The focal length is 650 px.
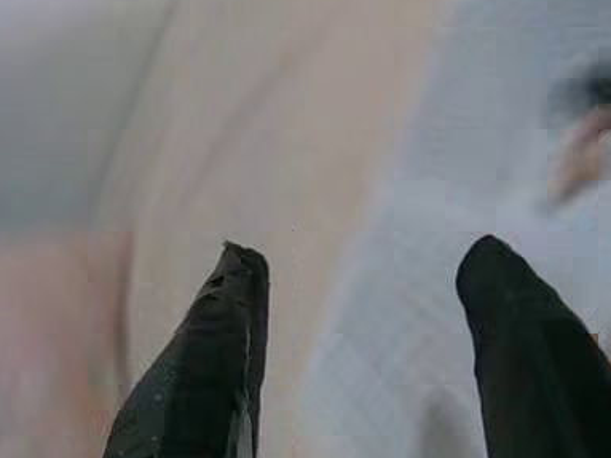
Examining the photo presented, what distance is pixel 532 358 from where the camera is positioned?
7.8cm

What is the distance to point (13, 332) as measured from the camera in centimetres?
56.9

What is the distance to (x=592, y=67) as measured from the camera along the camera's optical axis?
0.14 metres

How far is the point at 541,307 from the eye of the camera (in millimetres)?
84

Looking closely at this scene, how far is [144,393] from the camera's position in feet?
0.24

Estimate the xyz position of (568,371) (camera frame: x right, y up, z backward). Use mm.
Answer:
(30, -16, -75)

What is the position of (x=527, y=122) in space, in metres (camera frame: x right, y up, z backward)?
(0.055, 0.026, -0.161)

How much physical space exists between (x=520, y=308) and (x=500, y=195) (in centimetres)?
8.3

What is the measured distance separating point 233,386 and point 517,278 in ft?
0.14

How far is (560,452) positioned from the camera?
6.9 cm

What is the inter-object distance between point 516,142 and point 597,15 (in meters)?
0.03

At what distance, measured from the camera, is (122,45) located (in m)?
0.87

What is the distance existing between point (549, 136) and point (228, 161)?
10.97 inches

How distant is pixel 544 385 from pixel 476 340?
18mm

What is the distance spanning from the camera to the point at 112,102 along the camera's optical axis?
0.90m

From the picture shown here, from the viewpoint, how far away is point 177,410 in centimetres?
6.8

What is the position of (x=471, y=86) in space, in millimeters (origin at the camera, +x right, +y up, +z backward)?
(47, 41, -185)
